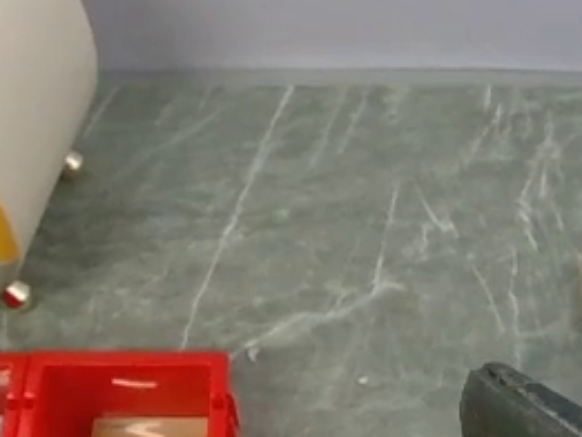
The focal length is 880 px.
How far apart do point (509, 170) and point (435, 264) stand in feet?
0.34

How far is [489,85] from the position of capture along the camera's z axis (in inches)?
28.96

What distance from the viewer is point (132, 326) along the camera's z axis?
0.61 meters

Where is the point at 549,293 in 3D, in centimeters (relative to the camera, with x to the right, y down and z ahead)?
(17.9, 5.3, 61.9)

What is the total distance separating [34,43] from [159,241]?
0.607ft

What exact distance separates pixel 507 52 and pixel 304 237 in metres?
0.23

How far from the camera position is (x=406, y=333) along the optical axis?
23.79 inches

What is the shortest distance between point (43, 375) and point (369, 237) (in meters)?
0.26

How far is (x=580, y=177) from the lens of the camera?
0.68 metres

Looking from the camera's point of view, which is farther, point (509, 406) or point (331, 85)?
point (331, 85)

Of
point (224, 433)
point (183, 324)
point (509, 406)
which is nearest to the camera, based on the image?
point (509, 406)

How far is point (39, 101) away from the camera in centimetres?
53.4

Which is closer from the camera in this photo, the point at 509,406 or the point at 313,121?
the point at 509,406

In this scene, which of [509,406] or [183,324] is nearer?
[509,406]

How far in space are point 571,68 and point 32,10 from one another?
1.415 feet

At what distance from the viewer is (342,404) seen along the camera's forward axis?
575 mm

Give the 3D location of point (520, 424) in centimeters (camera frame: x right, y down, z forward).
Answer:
(3.1, 2.8, 11.9)

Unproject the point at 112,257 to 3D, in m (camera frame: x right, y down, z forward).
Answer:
(-0.134, 0.029, 0.650)

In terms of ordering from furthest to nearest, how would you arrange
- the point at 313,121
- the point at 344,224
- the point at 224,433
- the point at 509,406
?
the point at 313,121 > the point at 344,224 > the point at 224,433 > the point at 509,406

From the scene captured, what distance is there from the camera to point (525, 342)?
0.60 m

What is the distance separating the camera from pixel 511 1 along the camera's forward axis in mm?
680

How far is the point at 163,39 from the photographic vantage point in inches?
28.74

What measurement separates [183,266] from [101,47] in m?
0.22
